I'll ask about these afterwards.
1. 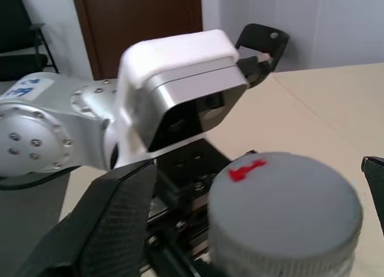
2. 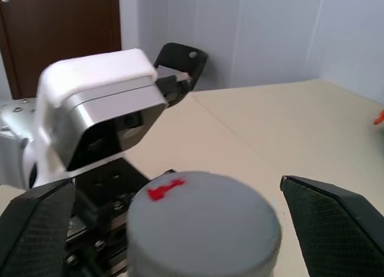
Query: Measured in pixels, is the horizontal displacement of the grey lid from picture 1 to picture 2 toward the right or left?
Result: left
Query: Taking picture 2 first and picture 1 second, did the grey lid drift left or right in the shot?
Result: right
